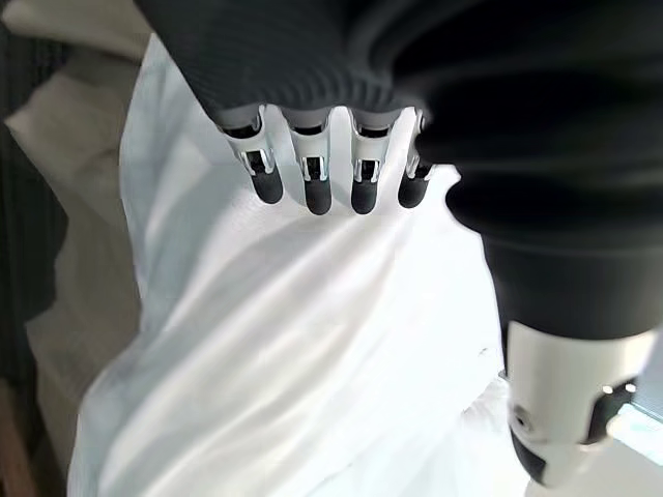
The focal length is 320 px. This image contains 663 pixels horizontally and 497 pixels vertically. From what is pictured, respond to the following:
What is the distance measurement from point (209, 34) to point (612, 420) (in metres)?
0.111

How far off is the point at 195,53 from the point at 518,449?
0.389ft

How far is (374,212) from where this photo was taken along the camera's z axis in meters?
0.219

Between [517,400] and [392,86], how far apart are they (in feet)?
0.244

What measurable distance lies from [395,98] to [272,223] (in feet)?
0.485

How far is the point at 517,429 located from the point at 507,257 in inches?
1.78

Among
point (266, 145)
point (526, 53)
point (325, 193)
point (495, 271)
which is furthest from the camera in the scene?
point (325, 193)

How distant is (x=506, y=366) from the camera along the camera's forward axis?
0.250 ft

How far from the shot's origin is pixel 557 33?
0.040 metres

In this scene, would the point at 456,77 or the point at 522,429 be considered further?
the point at 522,429

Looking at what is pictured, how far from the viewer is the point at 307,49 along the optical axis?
60 mm

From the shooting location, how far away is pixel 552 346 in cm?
6.3

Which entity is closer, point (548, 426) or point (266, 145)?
point (548, 426)

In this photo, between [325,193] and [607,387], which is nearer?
[607,387]

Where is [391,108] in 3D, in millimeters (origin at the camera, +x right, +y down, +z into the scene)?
(12, -36, 73)

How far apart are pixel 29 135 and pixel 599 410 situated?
0.496 meters

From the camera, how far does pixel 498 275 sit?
67 mm

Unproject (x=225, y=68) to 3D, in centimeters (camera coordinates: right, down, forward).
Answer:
(-2.5, -4.3, 7.1)

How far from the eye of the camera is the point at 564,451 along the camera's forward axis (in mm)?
72

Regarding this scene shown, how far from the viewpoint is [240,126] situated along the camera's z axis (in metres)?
0.109

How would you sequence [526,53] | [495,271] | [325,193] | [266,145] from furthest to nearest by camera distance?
[325,193] > [266,145] > [495,271] > [526,53]

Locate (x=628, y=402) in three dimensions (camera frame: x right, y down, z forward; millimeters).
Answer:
(58, 27, 65)

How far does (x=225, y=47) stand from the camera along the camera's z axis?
0.212 ft
